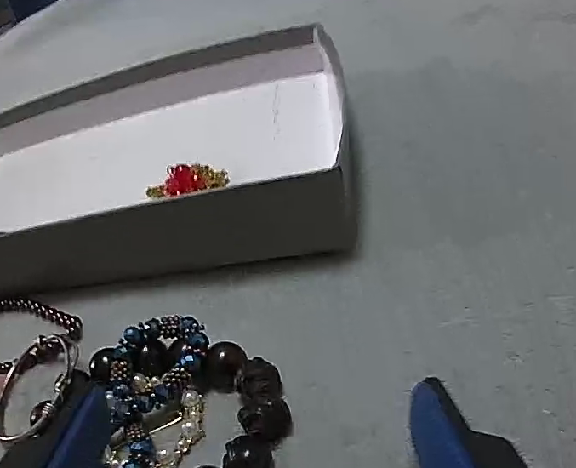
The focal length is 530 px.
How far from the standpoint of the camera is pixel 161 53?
1.674 ft

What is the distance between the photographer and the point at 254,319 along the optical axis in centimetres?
18.7

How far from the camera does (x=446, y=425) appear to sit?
9.6 cm

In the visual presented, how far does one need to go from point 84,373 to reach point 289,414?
0.08 m

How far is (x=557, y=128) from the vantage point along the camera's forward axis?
0.25m

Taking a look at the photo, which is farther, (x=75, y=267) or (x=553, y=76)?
(x=553, y=76)

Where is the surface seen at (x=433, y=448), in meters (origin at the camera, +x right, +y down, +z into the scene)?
(0.031, 0.044, 0.100)

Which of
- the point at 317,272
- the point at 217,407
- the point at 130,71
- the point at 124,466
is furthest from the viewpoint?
the point at 130,71

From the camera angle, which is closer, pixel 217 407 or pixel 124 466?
pixel 124 466

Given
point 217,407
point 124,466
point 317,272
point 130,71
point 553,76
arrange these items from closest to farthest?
point 124,466
point 217,407
point 317,272
point 553,76
point 130,71

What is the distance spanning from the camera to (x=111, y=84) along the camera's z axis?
0.36 m

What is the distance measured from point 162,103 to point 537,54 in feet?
0.90

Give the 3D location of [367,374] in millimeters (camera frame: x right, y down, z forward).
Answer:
(25, 43, 157)

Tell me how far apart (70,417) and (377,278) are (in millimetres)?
125

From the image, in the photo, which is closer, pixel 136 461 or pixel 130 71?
pixel 136 461

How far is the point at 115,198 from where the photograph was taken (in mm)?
279

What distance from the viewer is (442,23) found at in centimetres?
41.0

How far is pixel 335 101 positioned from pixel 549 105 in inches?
4.90

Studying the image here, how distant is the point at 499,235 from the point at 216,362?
0.385 feet

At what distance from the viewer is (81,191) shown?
11.62 inches

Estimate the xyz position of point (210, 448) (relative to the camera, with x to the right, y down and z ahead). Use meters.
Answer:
(-0.023, 0.065, 0.147)

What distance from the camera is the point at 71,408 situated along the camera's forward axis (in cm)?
9.7

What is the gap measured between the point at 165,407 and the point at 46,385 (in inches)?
2.20
